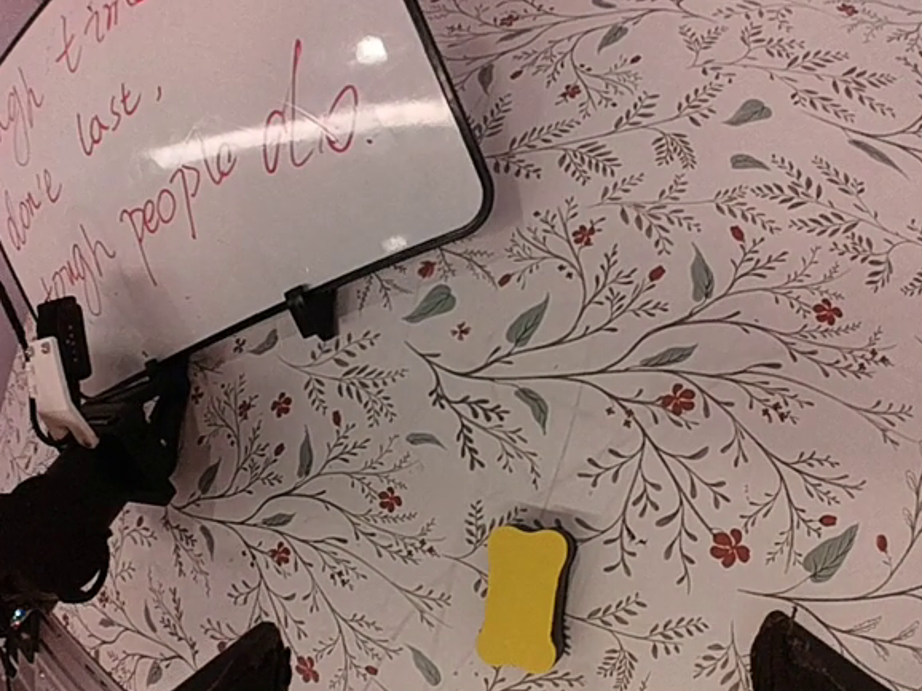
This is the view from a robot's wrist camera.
Input: In this photo, which way should my eyes move to go from the red word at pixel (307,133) to the eraser, right or left?
A) right
B) left
Output: A
Input: Loading items starting from the right side of the image, is the eraser loaded before or after the red word?
A) before
B) after
Output: A
Input: Measuring distance in pixels from the image's bottom edge, which of the eraser or the red word is closer?
A) the eraser
B) the red word
Output: A
